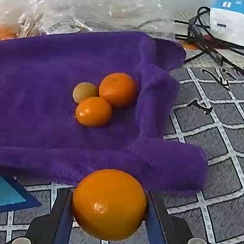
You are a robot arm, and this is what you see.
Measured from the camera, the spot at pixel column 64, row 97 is 0.296 m away.
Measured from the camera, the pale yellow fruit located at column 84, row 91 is 0.273 m away.
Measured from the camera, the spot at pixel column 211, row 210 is 0.194 m away.
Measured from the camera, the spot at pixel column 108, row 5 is 0.405 m away.
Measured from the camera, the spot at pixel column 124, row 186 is 0.105 m away.
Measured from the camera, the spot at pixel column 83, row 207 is 0.100 m away.
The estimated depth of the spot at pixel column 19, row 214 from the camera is 0.204 m.
